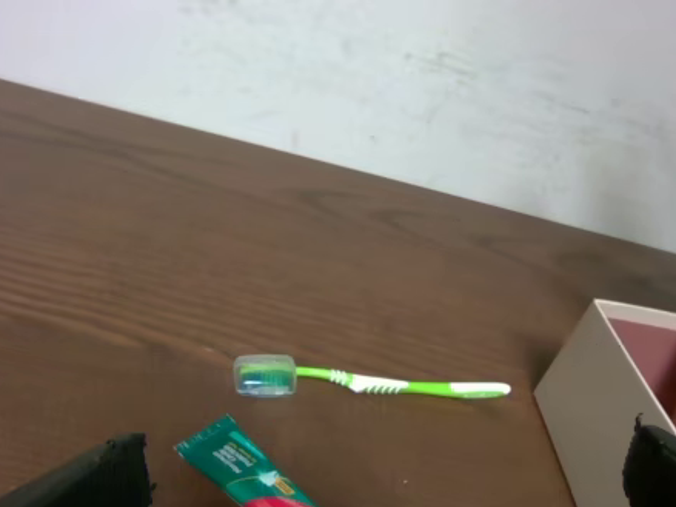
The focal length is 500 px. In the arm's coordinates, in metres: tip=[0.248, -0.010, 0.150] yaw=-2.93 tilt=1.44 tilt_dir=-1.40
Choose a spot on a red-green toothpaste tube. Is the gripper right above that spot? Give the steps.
Red-green toothpaste tube: pixel (217, 449)
Where the gripper would land: below the picture
Gap right in the picture ≈ -0.040 m
Gap up in the picture ≈ 0.104 m
Picture right, in the arm's axes = (cos(yaw), sin(yaw)) = (cos(-2.93), sin(-2.93)) = (-0.978, -0.210)
Picture up, in the arm's axes = (-sin(yaw), cos(yaw)) = (0.210, -0.978)
Move = gap right · picture right + gap up · picture up = -0.040 · (-0.978, -0.210) + 0.104 · (0.210, -0.978) = (0.061, -0.093) m
Goal = tip + move = (0.248, -0.010) + (0.061, -0.093) = (0.309, -0.103) m
Length of the move = √(0.061² + (-0.093)²) = 0.111 m
Lined up (within 0.02 m)? 0.111 ≥ 0.02, so no
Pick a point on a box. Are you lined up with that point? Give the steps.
Box: pixel (612, 379)
Where the gripper would land: below the picture
Gap right in the picture ≈ 0.168 m
Gap up in the picture ≈ 0.148 m
Picture right, in the arm's axes = (cos(yaw), sin(yaw)) = (cos(-2.93), sin(-2.93)) = (-0.978, -0.210)
Picture up, in the arm's axes = (-sin(yaw), cos(yaw)) = (0.210, -0.978)
Move = gap right · picture right + gap up · picture up = 0.168 · (-0.978, -0.210) + 0.148 · (0.210, -0.978) = (-0.133, -0.180) m
Goal = tip + move = (0.248, -0.010) + (-0.133, -0.180) = (0.115, -0.190) m
Length of the move = √((-0.133)² + (-0.180)²) = 0.224 m
Lined up (within 0.02 m)? 0.224 ≥ 0.02, so no
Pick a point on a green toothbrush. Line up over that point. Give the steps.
Green toothbrush: pixel (267, 372)
Where the gripper would land: below the picture
Gap right in the picture ≈ -0.026 m
Gap up in the picture ≈ 0.162 m
Picture right, in the arm's axes = (cos(yaw), sin(yaw)) = (cos(-2.93), sin(-2.93)) = (-0.978, -0.210)
Picture up, in the arm's axes = (-sin(yaw), cos(yaw)) = (0.210, -0.978)
Move = gap right · picture right + gap up · picture up = -0.026 · (-0.978, -0.210) + 0.162 · (0.210, -0.978) = (0.059, -0.153) m
Goal = tip + move = (0.248, -0.010) + (0.059, -0.153) = (0.307, -0.163) m
Length of the move = √(0.059² + (-0.153)²) = 0.164 m
Already lined up (within 0.02 m)? 0.164 ≥ 0.02, so no
